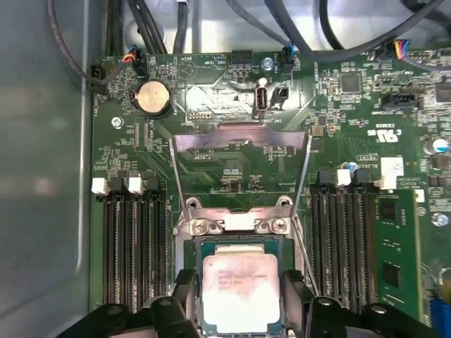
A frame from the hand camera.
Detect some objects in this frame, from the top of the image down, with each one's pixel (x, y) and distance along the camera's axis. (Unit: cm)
- black cable: [147, 16], 18.9 cm
- black cable: [286, 17], 13.5 cm
- black cable: [326, 28], 18.1 cm
- black cable: [117, 28], 19.4 cm
- black cable: [270, 33], 19.2 cm
- black cable: [149, 42], 18.8 cm
- black cable: [178, 46], 19.0 cm
- black memory slot: [349, 198], 16.3 cm
- green motherboard: [374, 205], 15.9 cm
- black memory slot: [127, 222], 16.6 cm
- black memory slot: [316, 229], 16.5 cm
- black memory slot: [342, 240], 16.4 cm
- black memory slot: [335, 250], 16.4 cm
- black memory slot: [359, 253], 16.2 cm
- black memory slot: [112, 261], 16.5 cm
- black memory slot: [325, 263], 16.3 cm
- black memory slot: [107, 267], 16.6 cm

